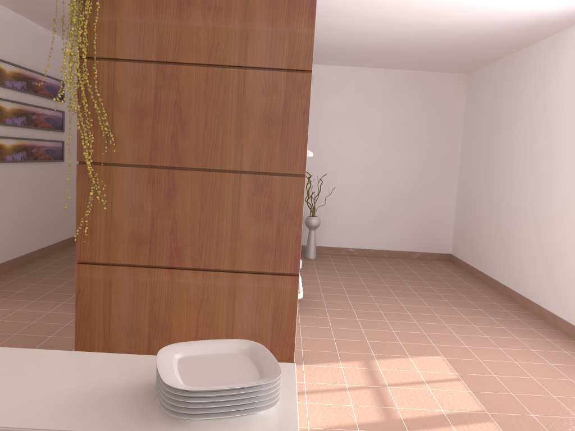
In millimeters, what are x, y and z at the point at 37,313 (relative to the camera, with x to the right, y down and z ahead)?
(-1869, 734, 3728)

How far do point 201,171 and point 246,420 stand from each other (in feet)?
4.02

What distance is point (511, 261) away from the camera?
16.4ft

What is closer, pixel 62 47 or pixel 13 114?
pixel 13 114

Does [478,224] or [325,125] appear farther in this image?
[325,125]

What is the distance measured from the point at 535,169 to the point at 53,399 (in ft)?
15.4

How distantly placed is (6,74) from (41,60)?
0.74 metres

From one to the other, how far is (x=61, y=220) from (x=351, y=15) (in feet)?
13.6

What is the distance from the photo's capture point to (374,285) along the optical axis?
204 inches

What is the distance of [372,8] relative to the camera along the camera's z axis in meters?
3.99

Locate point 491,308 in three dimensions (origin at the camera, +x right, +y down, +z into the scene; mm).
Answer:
(1868, 858, 4571)

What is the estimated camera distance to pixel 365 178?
6671mm

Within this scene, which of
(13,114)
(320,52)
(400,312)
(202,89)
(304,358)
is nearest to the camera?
(202,89)

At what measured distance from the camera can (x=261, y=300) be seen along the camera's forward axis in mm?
2015

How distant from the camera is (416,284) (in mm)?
5328

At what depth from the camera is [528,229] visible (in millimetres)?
4699

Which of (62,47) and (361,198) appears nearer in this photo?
(62,47)

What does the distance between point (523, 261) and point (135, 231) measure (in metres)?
4.01

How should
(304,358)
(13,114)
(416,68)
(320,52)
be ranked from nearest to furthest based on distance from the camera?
(304,358), (13,114), (320,52), (416,68)

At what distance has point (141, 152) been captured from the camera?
1.95 metres

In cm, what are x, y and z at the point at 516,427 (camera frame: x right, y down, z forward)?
(114, 106, 248)

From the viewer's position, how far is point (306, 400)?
2631 mm

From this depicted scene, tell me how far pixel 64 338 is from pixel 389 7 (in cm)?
341
